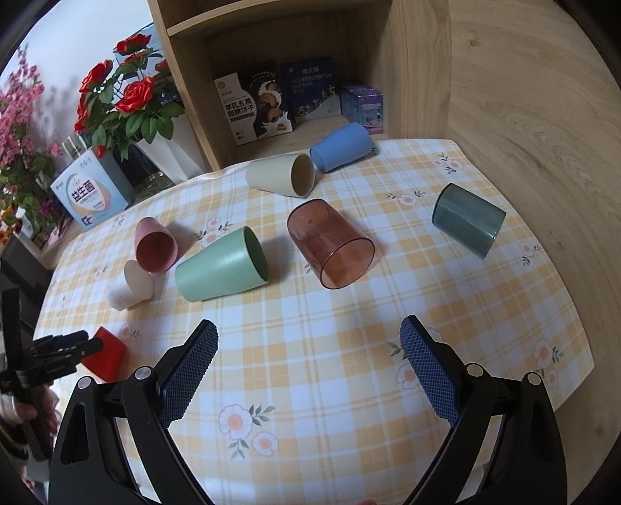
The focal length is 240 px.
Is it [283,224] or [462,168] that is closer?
[283,224]

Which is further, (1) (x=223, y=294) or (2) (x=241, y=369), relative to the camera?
(1) (x=223, y=294)

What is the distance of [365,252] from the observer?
0.846ft

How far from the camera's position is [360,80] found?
1.841ft

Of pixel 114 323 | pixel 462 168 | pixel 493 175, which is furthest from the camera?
pixel 462 168

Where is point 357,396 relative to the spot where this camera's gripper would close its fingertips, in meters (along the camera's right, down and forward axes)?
(0.048, 0.096, 0.070)

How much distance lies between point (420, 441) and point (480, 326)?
142 mm

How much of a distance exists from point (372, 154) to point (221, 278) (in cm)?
38.1

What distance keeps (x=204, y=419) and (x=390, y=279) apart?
0.877ft

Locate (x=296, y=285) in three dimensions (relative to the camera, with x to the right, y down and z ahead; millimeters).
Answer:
(-12, 33, 289)

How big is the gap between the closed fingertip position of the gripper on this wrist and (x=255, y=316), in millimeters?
157

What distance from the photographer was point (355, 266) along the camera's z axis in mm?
270

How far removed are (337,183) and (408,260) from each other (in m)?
0.191

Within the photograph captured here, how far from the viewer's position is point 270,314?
270mm

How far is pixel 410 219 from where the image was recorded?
0.324 m

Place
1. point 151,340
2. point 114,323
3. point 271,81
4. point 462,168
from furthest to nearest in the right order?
1. point 271,81
2. point 462,168
3. point 114,323
4. point 151,340

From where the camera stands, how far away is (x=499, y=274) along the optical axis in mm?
242

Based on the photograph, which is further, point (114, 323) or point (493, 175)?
point (493, 175)

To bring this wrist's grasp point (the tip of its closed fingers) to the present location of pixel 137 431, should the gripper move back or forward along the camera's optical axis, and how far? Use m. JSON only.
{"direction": "back", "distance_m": 0.088}

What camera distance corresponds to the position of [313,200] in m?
0.285

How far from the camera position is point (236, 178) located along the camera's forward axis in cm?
44.9

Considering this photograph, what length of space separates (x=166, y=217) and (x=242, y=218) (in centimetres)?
19.6

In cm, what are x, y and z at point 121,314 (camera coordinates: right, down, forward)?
(-30.7, 9.3, 30.4)

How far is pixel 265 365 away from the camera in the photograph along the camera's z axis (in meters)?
0.233

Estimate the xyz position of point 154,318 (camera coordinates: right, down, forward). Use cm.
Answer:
(-22.0, 8.7, 29.0)

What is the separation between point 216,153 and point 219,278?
0.340 metres

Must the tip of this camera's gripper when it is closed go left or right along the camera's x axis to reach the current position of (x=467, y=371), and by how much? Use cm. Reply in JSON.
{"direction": "right", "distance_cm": 5.7}
